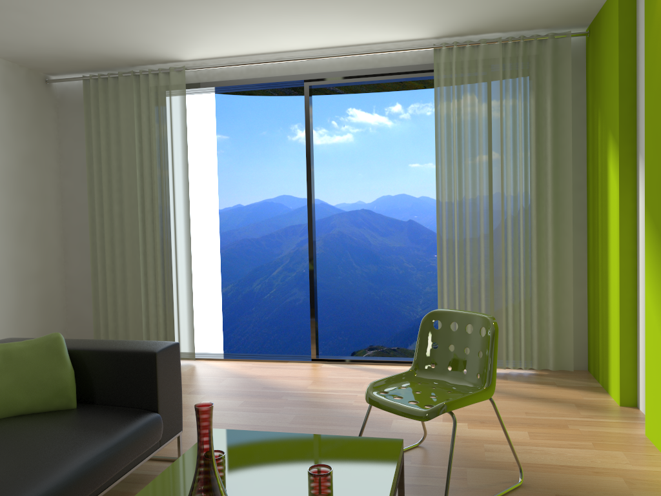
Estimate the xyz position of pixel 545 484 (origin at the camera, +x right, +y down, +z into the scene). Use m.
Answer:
(0.97, 1.07, 2.59)

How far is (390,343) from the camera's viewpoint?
11082 millimetres

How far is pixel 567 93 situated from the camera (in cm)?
431

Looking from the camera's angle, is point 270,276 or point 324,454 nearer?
point 324,454

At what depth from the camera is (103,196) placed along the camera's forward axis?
5.17m

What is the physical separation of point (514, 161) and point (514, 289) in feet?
3.25

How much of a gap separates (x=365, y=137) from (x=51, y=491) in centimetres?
964

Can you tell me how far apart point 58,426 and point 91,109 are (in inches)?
139

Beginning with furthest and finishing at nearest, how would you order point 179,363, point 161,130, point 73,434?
point 161,130 > point 179,363 > point 73,434

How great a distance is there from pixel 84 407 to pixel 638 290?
322cm

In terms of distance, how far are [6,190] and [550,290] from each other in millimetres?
4482

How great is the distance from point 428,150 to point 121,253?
22.8ft

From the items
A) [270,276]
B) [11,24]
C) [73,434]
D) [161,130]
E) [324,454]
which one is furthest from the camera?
[270,276]

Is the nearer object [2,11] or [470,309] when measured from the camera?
[2,11]

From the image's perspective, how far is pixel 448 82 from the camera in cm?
451

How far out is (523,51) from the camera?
437cm

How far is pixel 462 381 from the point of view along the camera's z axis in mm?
2736

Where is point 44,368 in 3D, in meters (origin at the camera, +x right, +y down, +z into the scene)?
(-1.32, 0.56, 2.65)

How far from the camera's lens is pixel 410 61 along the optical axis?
184 inches

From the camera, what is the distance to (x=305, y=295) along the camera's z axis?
11193 mm

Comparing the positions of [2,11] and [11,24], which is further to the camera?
[11,24]

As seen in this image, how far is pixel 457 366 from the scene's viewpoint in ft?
9.12

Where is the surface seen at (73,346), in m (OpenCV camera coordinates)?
(-1.28, 0.49, 2.85)
